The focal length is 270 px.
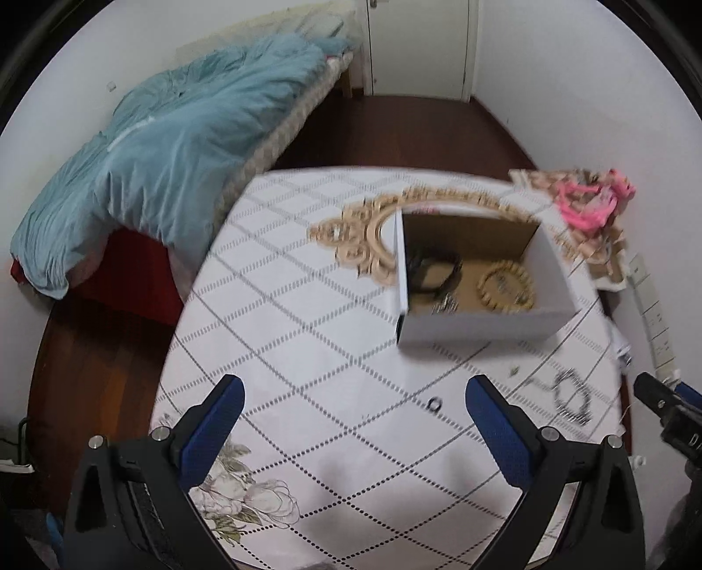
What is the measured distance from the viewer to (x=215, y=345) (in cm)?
27.1

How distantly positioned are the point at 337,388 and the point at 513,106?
182.2cm

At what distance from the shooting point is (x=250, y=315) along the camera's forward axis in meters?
0.29

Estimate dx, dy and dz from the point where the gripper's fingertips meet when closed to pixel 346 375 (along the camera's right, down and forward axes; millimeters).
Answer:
(-6, 39, 118)

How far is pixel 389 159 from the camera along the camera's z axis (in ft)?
3.95

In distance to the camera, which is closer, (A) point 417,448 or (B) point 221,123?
(A) point 417,448

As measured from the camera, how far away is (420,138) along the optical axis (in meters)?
1.32

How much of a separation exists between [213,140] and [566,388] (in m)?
0.60

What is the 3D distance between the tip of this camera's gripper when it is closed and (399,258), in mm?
126

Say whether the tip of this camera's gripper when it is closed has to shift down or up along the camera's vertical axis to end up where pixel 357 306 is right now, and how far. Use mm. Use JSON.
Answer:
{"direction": "up", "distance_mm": 26}

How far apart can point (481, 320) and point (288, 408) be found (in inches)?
7.50

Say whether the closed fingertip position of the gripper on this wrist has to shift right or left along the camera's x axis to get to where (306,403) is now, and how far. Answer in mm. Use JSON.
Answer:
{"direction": "left", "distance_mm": 44}

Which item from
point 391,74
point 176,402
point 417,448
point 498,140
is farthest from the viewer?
point 391,74

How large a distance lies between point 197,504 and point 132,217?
0.39 metres

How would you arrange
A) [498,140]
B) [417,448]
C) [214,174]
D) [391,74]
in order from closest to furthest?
[417,448], [214,174], [498,140], [391,74]

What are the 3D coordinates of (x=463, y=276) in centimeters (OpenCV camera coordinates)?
(12.8, -2.4, 29.3)

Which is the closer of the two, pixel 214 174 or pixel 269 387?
pixel 269 387

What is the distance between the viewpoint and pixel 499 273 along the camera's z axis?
292 millimetres

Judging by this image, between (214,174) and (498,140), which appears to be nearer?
(214,174)

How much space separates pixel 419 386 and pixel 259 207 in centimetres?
34.2

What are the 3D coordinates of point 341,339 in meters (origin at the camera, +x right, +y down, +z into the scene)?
(-0.012, 0.041, 0.268)

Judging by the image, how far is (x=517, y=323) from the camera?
20.8 centimetres

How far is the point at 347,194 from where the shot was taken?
1.261 feet

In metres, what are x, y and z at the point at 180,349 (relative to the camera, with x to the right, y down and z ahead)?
(-0.206, 0.061, 0.270)

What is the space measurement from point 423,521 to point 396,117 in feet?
6.45

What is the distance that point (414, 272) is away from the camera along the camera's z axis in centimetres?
27.0

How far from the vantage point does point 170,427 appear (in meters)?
0.22
